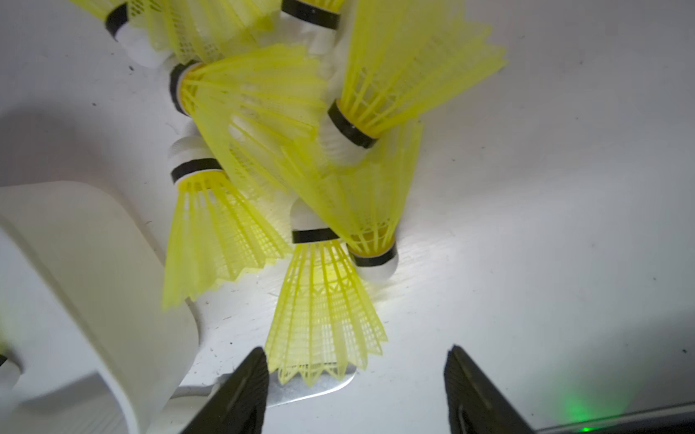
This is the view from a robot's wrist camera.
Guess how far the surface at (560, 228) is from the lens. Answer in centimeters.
Estimated at 14.6 cm.
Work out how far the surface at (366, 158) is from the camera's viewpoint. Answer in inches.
About 5.7 in from the camera.
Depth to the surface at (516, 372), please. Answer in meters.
0.176 m, roughly.
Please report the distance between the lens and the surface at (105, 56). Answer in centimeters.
15.7 cm or so.
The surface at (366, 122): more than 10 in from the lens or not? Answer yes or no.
no
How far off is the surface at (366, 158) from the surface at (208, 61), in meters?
That's roughly 0.091 m.
